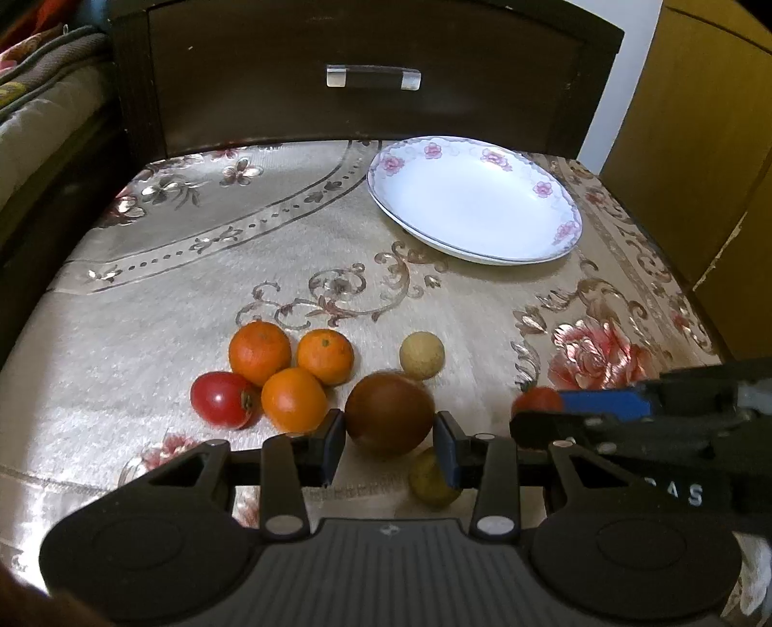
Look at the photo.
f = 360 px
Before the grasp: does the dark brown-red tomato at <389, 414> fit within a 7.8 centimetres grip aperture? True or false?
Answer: True.
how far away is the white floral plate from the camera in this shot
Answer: Around 30.0 centimetres.
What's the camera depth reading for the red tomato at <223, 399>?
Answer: Around 15.5 centimetres.
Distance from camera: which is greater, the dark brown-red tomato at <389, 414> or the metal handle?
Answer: The metal handle.
